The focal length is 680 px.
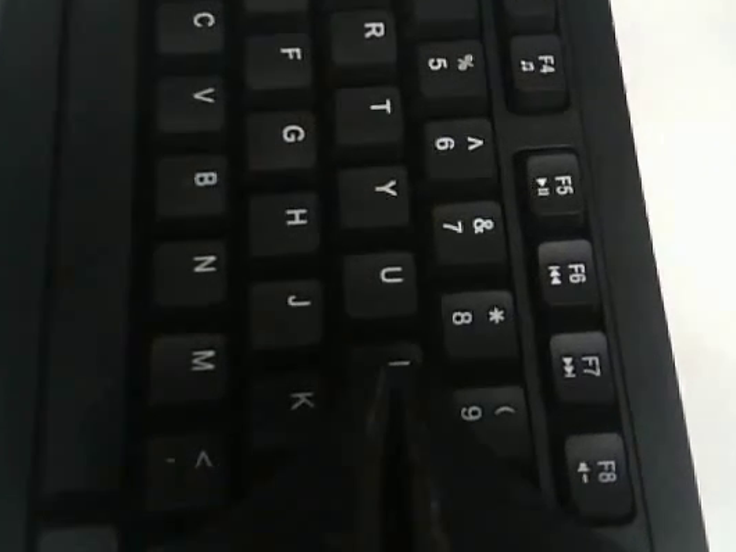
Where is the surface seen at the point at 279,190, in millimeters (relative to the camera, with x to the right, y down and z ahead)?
(-18, -18, 143)

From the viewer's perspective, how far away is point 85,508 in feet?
0.423

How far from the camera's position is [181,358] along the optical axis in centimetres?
13.4

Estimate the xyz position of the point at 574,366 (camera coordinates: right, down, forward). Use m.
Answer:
(0.040, 0.018, 0.132)

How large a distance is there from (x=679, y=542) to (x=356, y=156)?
9.7 cm

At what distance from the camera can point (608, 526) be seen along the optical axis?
0.415 feet

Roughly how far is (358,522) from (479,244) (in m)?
0.080

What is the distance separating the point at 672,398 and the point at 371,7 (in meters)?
0.105

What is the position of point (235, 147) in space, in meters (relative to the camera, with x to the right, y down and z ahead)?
(-0.028, -0.027, 0.146)

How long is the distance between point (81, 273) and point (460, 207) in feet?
0.256

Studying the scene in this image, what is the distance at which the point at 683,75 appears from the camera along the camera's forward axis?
16.5 cm

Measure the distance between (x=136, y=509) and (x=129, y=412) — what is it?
0.018 metres

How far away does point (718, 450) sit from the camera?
0.146m

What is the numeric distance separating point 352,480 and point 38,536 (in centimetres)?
8.1

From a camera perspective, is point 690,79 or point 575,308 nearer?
point 575,308

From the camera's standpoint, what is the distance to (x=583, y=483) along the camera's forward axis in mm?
128

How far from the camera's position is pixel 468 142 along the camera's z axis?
0.473 feet

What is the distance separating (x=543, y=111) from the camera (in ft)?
0.488

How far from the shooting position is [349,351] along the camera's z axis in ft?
0.442

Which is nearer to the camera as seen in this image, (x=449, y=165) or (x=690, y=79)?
(x=449, y=165)
